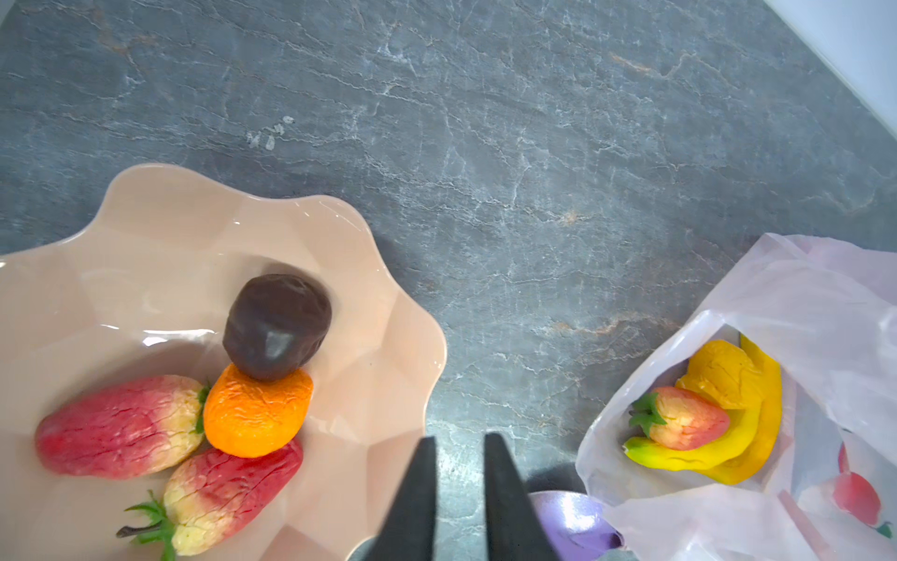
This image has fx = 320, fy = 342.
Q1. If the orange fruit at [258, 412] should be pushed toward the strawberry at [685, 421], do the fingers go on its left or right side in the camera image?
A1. left

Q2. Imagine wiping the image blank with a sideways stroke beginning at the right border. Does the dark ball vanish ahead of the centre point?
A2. no

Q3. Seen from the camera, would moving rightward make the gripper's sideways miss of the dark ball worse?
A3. yes

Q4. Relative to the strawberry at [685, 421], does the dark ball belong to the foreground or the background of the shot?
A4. the foreground

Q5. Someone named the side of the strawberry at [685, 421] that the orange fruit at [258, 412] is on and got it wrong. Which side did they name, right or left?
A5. right

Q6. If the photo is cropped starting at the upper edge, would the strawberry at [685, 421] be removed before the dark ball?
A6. no

